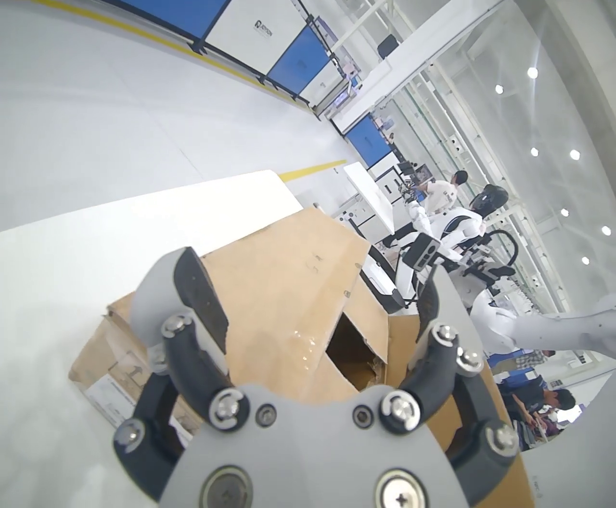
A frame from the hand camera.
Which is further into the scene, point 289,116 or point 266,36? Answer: point 289,116
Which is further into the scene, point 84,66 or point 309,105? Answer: point 309,105
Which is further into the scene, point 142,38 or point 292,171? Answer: point 292,171
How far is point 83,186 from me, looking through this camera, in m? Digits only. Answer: 0.85
